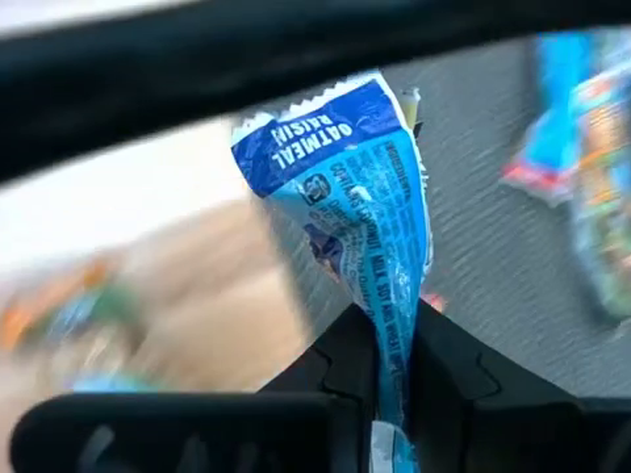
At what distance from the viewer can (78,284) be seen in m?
0.171

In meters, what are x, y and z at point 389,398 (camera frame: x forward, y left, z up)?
(0.077, -0.014, -0.030)

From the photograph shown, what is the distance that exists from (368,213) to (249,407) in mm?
46

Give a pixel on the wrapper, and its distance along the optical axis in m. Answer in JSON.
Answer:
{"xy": [389, 334], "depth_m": 0.077}

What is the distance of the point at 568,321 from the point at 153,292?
0.873 feet

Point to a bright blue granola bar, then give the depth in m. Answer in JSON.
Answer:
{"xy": [354, 184], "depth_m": 0.075}

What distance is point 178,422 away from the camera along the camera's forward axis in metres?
0.035

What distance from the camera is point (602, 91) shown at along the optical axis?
33.8 cm

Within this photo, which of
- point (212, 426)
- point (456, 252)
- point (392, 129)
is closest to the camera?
point (212, 426)

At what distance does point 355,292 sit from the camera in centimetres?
8.0

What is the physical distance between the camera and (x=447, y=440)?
0.211 feet

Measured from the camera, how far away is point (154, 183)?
189 mm

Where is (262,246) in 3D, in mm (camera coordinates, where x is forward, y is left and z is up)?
(203, 24, -5)

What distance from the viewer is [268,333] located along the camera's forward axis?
19.7 centimetres

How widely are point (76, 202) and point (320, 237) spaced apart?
133 mm

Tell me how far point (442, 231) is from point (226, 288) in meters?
0.130

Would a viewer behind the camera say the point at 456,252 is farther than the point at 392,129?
Yes

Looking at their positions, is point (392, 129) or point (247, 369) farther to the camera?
point (247, 369)

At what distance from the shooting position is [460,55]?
0.919ft
